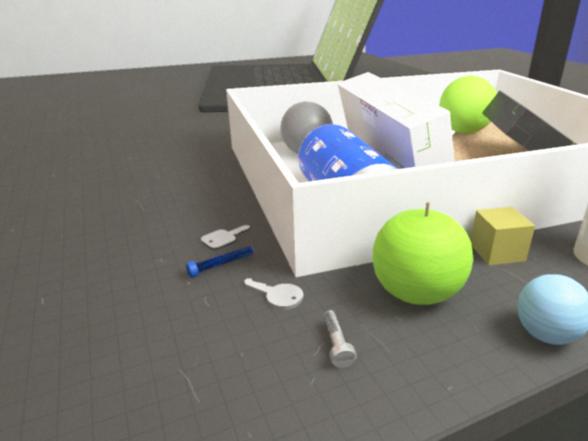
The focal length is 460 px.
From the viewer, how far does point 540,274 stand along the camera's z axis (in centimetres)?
34.5

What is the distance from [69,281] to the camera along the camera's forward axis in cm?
36.0

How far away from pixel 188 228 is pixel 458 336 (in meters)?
0.251

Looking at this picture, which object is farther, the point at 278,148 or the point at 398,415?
the point at 278,148

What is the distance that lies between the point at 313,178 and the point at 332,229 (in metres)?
0.096

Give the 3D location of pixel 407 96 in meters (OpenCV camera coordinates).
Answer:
(0.108, -0.119, 0.434)

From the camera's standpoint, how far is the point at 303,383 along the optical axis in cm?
26.4

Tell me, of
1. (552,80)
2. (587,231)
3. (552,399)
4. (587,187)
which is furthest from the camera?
(552,80)

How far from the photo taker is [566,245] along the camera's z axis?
37.9 centimetres

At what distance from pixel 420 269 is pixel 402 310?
0.044 meters

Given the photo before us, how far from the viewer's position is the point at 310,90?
1.949ft

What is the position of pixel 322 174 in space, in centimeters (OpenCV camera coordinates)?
(2.6, -4.1, 40.5)

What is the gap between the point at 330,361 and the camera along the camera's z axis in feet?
0.910

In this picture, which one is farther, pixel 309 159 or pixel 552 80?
pixel 552 80

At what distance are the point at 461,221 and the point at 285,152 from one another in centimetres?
26.7

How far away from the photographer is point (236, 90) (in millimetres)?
570

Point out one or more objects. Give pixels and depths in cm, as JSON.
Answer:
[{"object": "bolt", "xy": [341, 349], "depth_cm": 26.5}, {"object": "ball", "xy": [302, 122], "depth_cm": 52.8}]

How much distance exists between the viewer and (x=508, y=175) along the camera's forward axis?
0.366 m
